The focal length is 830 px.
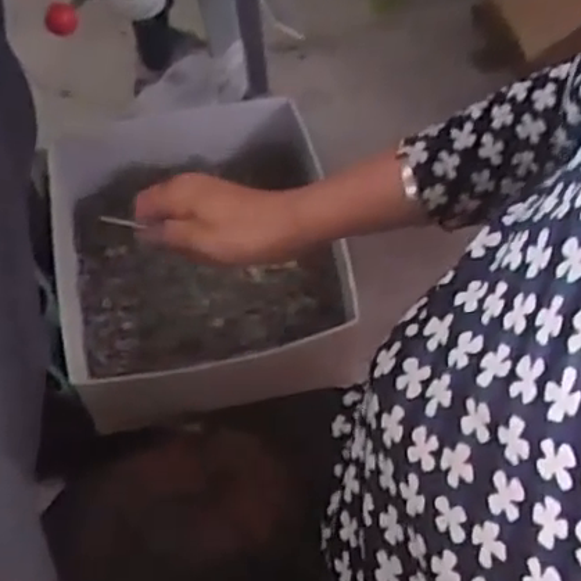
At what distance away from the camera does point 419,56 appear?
4.256 feet

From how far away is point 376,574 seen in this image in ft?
1.231

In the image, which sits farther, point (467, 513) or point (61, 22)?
point (61, 22)

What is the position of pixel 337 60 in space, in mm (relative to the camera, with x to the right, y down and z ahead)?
(72, -349, 1261)

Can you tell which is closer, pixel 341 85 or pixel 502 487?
pixel 502 487

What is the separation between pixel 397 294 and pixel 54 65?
0.698 meters

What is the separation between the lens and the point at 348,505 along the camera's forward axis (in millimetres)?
410

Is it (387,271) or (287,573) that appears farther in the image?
(387,271)

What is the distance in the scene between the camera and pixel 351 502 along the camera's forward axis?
1.340 ft

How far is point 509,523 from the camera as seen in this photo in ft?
0.954

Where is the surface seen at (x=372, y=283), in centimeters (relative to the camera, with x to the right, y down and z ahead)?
(9.5, -0.8, 96.3)

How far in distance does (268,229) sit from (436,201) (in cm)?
10.8

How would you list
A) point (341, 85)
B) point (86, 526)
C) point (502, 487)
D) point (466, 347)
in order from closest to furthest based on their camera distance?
point (502, 487), point (466, 347), point (86, 526), point (341, 85)

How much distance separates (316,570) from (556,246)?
0.296 meters

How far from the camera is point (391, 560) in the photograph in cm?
36.8

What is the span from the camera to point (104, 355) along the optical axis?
2.658 ft

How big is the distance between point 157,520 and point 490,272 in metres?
0.260

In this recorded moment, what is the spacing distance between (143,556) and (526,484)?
269mm

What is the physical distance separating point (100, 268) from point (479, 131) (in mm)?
498

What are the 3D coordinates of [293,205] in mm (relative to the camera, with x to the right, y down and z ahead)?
(2, -55, 534)

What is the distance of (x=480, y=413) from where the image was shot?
0.304 metres

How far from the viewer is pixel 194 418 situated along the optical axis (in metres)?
0.840

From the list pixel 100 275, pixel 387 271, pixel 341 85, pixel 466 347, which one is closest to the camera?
pixel 466 347
